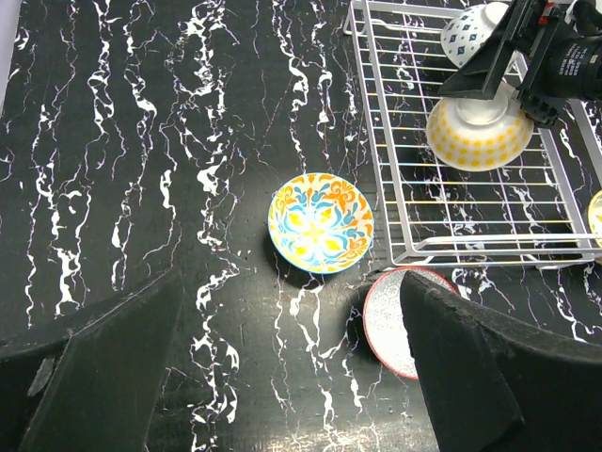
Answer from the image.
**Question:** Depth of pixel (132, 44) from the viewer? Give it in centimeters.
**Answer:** approx. 52.6 cm

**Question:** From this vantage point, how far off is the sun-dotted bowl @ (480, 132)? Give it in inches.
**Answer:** approx. 16.5 in

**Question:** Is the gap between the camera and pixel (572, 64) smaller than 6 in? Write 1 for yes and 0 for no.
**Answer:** 0

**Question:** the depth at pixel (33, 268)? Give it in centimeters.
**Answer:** approx. 40.9 cm

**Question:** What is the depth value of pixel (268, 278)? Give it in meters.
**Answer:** approx. 0.441 m

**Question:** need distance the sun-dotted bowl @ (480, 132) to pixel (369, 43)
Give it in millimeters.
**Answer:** approx. 173 mm

